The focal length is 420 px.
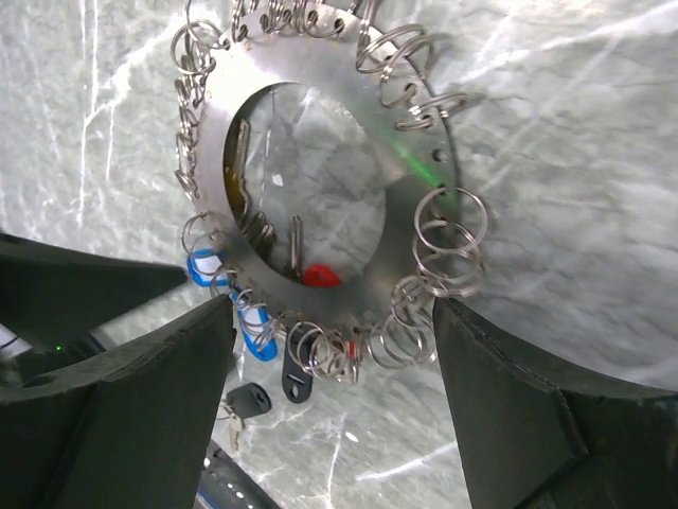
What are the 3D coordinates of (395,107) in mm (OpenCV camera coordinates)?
(17, -49, 141)

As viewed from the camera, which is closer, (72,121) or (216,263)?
(216,263)

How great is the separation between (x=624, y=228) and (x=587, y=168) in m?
0.020

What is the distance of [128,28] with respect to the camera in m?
0.210

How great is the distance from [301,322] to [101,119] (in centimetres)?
18.7

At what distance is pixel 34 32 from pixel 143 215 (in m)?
0.139

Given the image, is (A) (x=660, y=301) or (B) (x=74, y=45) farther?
(B) (x=74, y=45)

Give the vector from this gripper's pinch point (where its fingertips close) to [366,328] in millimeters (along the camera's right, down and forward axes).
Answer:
(14, 15, 36)

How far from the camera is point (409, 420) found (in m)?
0.194

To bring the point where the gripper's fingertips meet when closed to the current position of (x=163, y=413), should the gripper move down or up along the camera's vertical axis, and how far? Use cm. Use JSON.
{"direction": "down", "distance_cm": 1.8}

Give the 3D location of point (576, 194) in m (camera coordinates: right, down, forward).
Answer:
(0.066, -0.017, 0.119)

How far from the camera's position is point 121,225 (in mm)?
297

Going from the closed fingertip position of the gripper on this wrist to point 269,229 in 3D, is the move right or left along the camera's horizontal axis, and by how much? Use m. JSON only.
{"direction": "left", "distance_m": 0.032}

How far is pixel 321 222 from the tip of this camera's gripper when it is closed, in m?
0.045

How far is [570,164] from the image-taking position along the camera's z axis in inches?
4.61

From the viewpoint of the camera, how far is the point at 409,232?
15.5cm

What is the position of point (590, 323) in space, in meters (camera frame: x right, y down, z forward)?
(0.077, 0.023, 0.130)

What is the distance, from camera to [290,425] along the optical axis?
0.852 ft

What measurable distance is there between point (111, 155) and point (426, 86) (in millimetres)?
224

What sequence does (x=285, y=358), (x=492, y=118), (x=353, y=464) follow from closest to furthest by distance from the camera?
(x=492, y=118) < (x=285, y=358) < (x=353, y=464)

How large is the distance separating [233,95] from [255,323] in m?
0.119

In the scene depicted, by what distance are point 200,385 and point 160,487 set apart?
2.9 centimetres

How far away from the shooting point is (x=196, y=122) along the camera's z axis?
0.205m

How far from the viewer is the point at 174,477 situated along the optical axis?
0.326ft

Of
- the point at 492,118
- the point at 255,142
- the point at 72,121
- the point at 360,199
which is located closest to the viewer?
the point at 492,118

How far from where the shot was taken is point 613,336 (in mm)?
127

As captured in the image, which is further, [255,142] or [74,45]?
[74,45]
